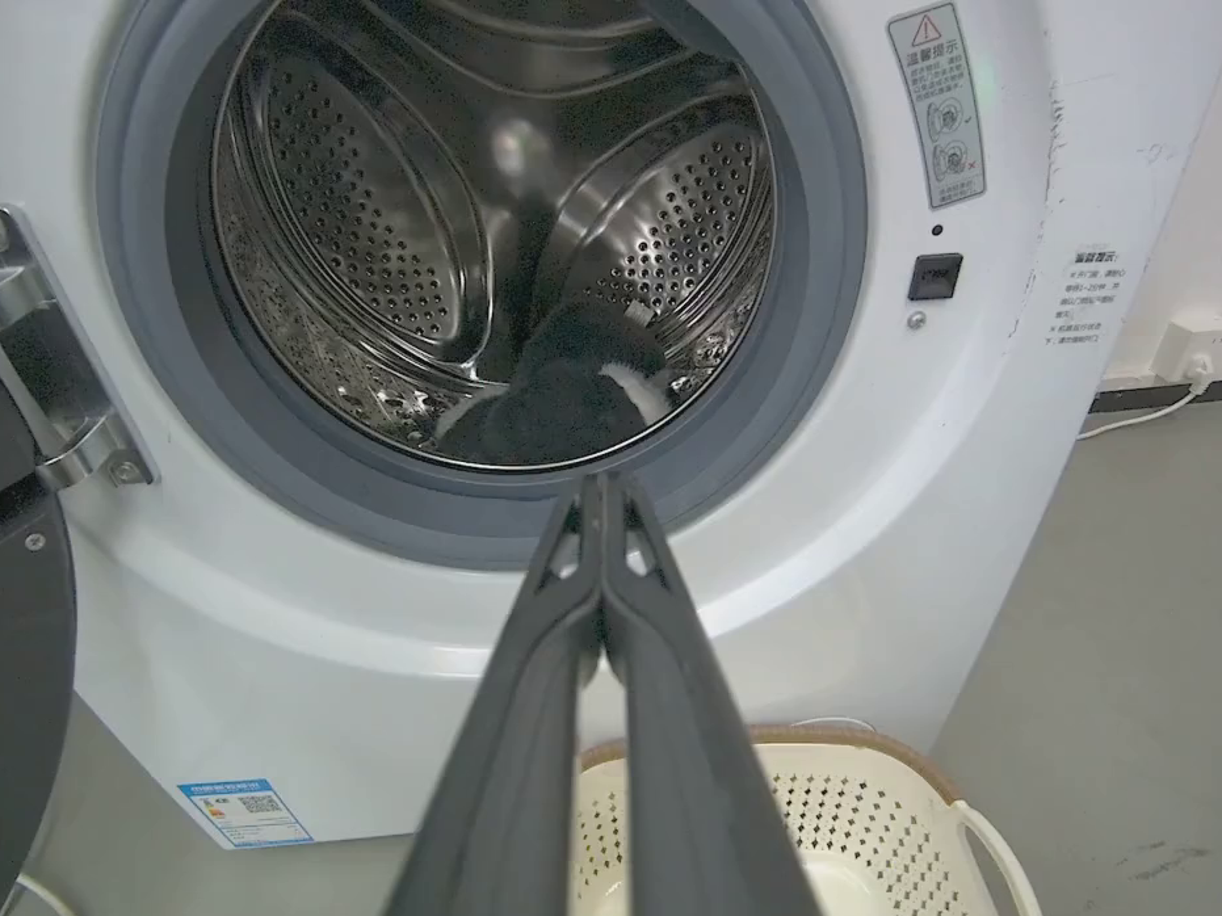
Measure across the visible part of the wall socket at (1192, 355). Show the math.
Physical span ≈ 10.9 cm
Endpoints: (1181, 382), (1210, 314)
Span in the image = √((1210 - 1181)² + (382 - 314)²) = 74 px
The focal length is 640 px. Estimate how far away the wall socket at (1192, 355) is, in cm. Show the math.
Depth = focal length · physical span / span in the image = 640 · 10.9 / 74 = 94.3 cm
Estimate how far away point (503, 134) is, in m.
0.595
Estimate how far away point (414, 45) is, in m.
0.546
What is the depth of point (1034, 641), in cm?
69.5
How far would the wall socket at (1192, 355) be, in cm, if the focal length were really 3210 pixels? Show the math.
Depth = focal length · physical span / span in the image = 3210 · 10.9 / 74 = 472.8 cm
